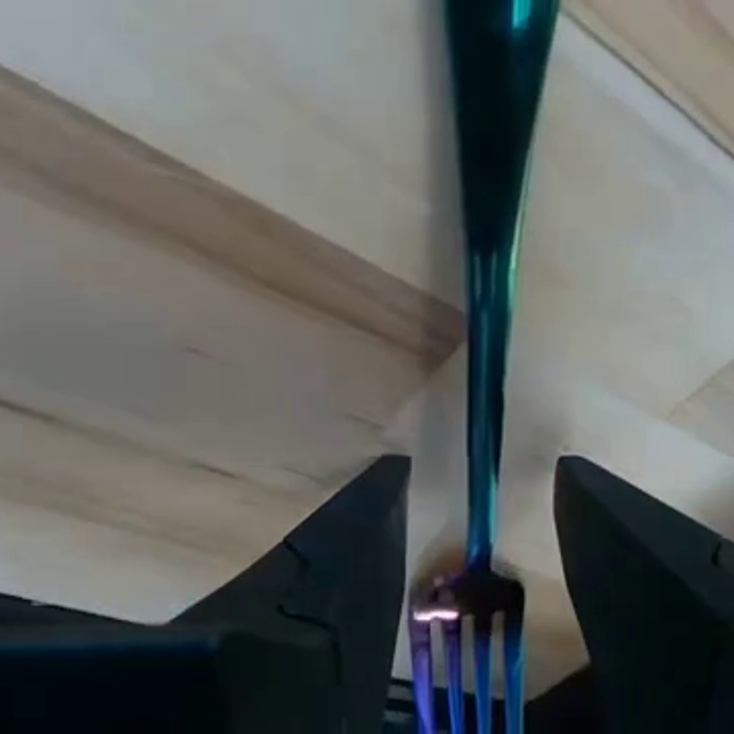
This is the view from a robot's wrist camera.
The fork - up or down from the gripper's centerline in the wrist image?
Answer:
Up
